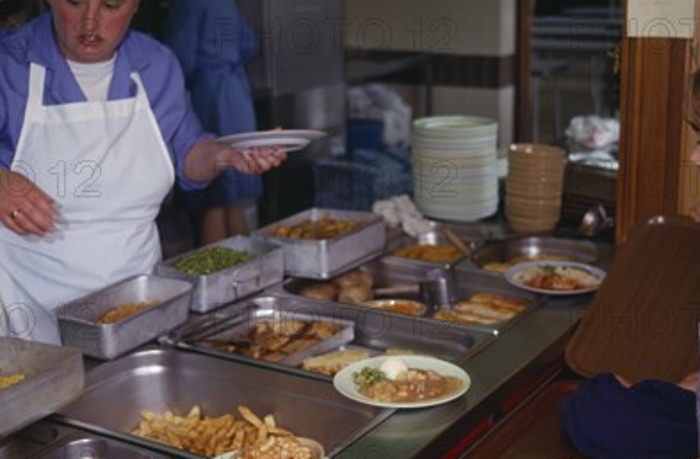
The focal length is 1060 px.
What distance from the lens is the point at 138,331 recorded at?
6.72ft

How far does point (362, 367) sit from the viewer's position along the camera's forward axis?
6.42 feet

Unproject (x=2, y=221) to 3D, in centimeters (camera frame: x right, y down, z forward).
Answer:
(-67, -2, 206)

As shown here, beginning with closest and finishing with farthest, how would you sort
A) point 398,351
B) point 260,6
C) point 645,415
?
1. point 645,415
2. point 398,351
3. point 260,6

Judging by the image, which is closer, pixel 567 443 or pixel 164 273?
pixel 567 443

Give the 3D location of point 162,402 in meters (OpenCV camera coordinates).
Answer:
(-0.36, 0.33, 2.05)

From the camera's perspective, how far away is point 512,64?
5.20 metres

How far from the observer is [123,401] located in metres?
2.01

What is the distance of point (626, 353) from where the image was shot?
7.25 feet

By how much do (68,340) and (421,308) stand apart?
877mm

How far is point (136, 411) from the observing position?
2024 millimetres

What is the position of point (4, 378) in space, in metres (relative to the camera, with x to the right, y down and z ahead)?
(-0.56, 0.24, 1.74)

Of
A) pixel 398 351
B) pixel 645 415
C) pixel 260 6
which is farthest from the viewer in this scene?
pixel 260 6

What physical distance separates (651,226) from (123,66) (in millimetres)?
1296

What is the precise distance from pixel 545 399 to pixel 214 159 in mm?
956

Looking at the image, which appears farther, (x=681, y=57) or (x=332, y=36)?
(x=332, y=36)

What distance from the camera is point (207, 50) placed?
4.53 m

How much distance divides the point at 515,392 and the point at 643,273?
1.87 feet

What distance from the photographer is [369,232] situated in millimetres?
2688

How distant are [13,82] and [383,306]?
97 centimetres

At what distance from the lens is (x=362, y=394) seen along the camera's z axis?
1844mm

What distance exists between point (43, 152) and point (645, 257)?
1376mm

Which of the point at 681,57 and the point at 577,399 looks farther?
the point at 681,57
